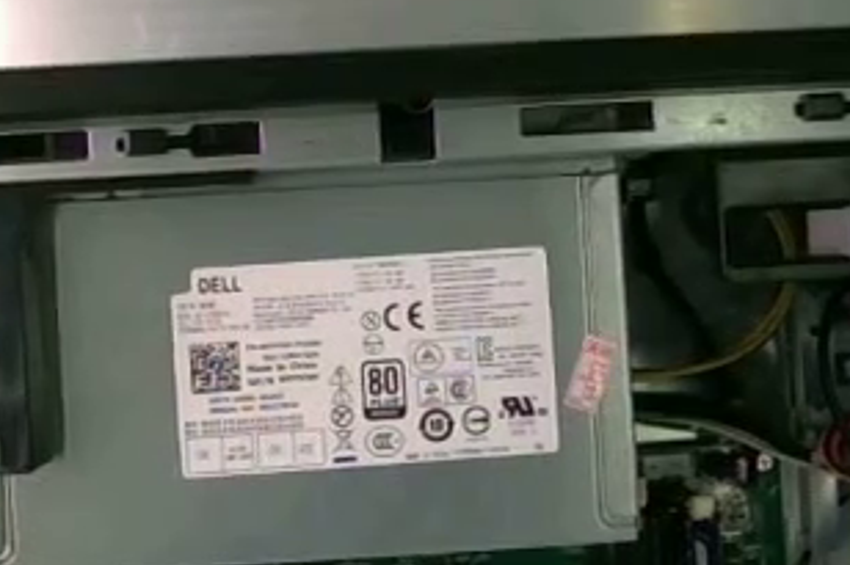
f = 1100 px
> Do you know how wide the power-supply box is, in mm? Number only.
76
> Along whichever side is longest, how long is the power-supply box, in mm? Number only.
113
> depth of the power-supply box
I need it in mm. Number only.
222
